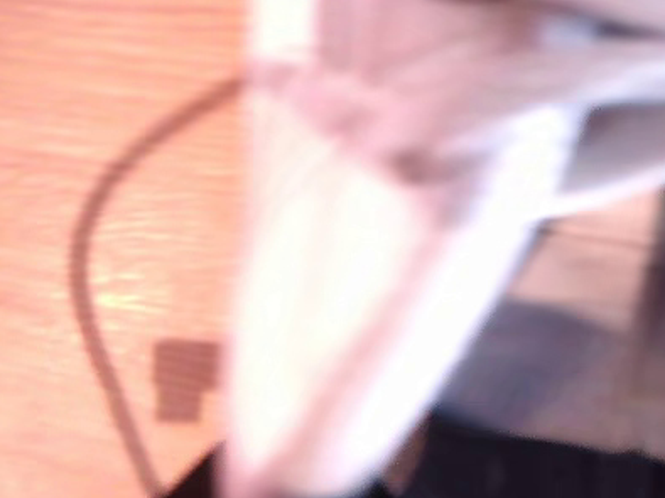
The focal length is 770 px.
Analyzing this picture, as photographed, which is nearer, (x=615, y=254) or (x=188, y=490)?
(x=188, y=490)

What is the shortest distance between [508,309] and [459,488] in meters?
0.04

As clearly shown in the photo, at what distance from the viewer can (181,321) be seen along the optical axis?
15.8 cm

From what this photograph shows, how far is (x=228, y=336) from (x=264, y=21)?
0.06 metres

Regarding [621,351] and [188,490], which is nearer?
[188,490]

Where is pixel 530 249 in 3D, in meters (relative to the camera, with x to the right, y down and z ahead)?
(0.037, 0.000, 0.149)

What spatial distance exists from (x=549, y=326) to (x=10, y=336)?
111 millimetres

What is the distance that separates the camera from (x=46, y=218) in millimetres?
157

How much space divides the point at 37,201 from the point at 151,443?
0.06m

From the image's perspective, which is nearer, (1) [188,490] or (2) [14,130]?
(1) [188,490]

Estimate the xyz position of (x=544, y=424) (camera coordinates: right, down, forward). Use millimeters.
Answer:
(41, 34, 151)

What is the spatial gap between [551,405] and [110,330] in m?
0.09

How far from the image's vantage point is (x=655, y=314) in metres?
0.15

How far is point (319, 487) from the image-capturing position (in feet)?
0.33

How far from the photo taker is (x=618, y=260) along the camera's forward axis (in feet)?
0.49

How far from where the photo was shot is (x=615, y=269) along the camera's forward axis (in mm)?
148

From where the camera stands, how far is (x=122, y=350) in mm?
159

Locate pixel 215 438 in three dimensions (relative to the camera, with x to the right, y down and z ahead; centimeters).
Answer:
(-2.5, 4.0, 16.1)

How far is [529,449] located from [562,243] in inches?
1.59

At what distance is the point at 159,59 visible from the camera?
0.496ft

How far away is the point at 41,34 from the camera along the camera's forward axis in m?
0.15
